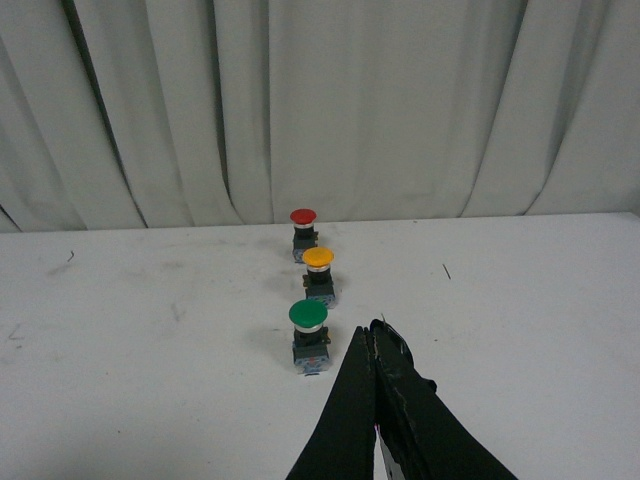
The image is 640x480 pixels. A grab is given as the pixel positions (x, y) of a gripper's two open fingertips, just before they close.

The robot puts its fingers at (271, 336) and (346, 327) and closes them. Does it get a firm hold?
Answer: Yes

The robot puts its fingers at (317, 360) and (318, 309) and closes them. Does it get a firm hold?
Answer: Yes

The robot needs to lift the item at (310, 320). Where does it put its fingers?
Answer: [[281, 335], [338, 331]]

